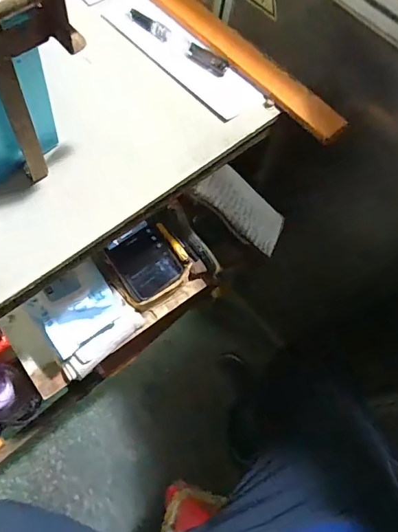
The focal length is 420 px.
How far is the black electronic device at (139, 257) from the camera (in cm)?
58.2
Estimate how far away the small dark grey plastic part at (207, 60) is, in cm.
44.8
